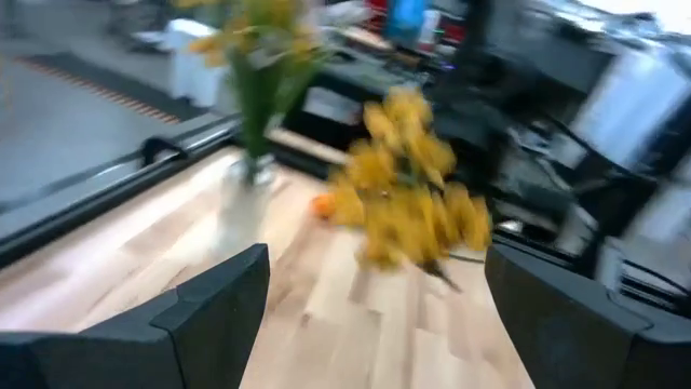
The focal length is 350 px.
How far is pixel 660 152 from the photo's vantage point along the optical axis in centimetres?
55.0

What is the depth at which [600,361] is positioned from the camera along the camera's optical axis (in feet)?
0.21

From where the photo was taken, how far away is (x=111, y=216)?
42.3 cm

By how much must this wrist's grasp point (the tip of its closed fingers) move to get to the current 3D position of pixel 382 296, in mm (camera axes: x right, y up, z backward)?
(35, -110, -348)

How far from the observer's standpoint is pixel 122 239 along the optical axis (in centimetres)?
39.9

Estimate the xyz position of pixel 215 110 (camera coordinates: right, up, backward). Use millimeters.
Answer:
(-1179, 768, -3085)

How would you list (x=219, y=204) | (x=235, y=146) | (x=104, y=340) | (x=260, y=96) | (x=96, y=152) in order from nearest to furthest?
(x=104, y=340)
(x=260, y=96)
(x=219, y=204)
(x=235, y=146)
(x=96, y=152)

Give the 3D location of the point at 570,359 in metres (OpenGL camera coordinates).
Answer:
(0.046, -0.034, -0.072)

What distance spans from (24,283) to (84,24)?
493.4 centimetres

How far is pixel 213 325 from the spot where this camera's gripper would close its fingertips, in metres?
0.05

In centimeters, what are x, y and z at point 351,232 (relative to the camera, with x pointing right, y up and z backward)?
(0.5, -5.6, -56.1)

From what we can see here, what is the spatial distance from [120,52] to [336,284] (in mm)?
4144

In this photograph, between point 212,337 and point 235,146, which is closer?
point 212,337

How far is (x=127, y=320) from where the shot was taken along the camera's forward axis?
0.06m

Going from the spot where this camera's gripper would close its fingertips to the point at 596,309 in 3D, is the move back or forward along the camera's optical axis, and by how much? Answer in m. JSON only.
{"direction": "back", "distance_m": 0.044}

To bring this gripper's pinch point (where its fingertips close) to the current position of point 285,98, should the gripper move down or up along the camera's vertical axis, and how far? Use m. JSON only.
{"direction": "up", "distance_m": 0.113}

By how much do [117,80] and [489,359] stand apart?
3519 mm

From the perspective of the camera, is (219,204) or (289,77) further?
(219,204)

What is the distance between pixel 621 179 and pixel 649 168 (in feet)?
0.13

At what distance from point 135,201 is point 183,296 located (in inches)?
18.22

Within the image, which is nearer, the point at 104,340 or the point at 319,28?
the point at 104,340

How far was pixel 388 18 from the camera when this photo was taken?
912mm

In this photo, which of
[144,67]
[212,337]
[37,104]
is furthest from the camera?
[144,67]

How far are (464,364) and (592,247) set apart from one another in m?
0.41

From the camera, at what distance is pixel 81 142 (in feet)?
6.65

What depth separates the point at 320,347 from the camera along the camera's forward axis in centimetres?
36.1

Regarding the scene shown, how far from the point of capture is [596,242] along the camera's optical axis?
633 millimetres
